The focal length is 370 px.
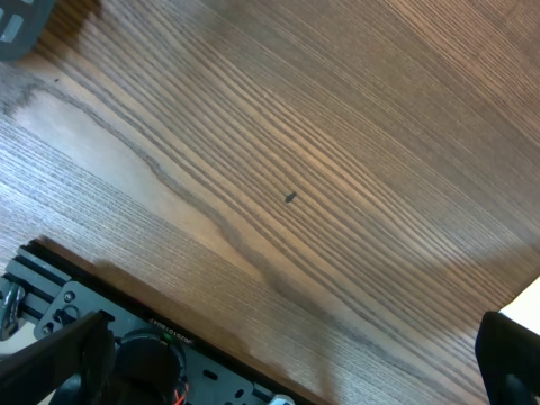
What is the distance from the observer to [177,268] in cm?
35.6

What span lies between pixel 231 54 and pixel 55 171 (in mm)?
186

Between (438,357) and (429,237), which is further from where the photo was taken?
(438,357)

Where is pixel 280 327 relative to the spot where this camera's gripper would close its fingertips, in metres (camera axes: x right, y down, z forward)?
(0.005, 0.094, 0.276)

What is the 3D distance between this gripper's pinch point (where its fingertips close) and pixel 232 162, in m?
0.254

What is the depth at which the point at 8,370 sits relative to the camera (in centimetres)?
6.9

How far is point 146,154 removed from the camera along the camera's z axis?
334 millimetres

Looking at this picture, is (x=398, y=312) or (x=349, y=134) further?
(x=398, y=312)

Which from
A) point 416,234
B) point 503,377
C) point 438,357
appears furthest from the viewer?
point 438,357

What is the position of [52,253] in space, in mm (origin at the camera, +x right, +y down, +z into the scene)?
(-200, 47, 349)

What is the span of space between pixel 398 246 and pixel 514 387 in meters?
0.288

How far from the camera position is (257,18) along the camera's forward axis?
311mm

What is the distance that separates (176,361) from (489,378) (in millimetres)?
276

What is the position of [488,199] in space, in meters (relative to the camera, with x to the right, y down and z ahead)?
(0.217, -0.003, 0.346)

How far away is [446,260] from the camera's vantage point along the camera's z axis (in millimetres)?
359

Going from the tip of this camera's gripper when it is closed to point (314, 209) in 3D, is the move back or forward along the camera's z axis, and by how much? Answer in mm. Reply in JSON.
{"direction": "forward", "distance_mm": 251}

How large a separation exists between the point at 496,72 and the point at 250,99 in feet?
0.751

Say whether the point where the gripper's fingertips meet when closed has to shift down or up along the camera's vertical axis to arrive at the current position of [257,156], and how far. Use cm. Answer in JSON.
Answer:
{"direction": "up", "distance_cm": 7.6}

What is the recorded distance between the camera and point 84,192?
13.38 inches

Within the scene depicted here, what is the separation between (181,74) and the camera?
1.049 feet

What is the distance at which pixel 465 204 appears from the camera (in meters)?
0.347

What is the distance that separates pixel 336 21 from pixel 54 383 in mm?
321

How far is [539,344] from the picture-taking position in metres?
0.069

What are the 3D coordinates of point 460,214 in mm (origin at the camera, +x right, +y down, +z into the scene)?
(189, 12, 349)

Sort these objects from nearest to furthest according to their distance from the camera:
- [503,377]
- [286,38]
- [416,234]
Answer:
[503,377] → [286,38] → [416,234]
